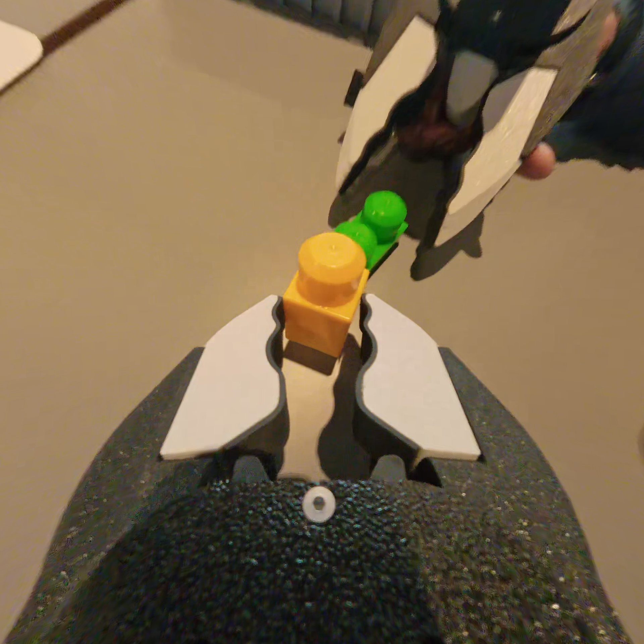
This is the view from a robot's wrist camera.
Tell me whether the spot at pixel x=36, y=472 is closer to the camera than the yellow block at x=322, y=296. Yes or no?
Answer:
No.
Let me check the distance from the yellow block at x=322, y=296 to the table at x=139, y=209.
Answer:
16.9 centimeters.
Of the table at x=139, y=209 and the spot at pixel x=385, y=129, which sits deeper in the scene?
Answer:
The table at x=139, y=209.
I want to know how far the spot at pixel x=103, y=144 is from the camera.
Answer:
20.6 centimeters.
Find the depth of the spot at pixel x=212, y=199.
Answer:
20.1 centimeters.
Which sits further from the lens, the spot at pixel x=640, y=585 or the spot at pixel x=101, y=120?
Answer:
The spot at pixel x=101, y=120.
